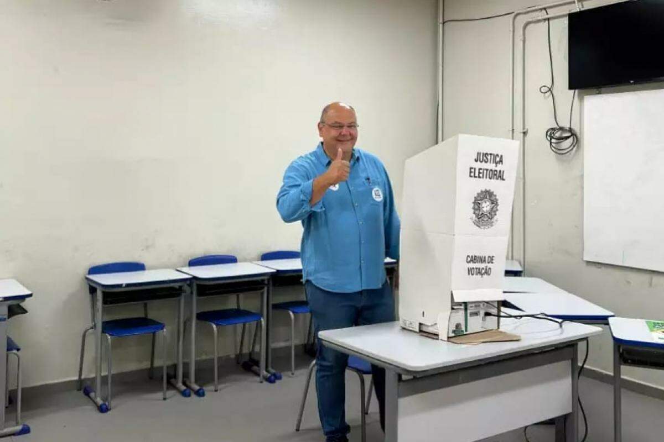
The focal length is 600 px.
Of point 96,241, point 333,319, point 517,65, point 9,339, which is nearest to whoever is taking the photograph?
point 333,319

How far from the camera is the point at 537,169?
458cm

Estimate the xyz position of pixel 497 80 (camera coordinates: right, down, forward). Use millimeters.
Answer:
(1360, -1151, 4902)

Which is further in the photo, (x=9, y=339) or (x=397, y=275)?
(x=9, y=339)

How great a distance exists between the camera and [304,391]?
3430 millimetres

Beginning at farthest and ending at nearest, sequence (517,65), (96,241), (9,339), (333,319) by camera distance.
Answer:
(517,65) → (96,241) → (9,339) → (333,319)

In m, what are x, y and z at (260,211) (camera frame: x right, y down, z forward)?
(-0.55, -0.08, 4.63)

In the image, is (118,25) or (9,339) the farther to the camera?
(118,25)

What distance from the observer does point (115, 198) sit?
402 centimetres

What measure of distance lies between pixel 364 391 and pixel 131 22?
2869mm

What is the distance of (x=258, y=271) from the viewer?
13.3 ft

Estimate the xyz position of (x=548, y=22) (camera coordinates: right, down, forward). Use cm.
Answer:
(161, -147, 444)

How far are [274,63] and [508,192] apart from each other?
294 centimetres

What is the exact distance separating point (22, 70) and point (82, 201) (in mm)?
877

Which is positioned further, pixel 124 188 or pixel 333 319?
pixel 124 188

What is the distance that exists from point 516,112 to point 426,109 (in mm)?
1015

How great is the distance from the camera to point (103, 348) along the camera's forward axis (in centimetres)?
401

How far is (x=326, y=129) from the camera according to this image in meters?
2.67

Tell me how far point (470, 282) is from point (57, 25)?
3145 mm

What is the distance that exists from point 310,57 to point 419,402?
11.2 feet

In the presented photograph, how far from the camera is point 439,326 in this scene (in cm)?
215

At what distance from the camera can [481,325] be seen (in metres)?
2.21

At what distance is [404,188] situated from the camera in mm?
2418
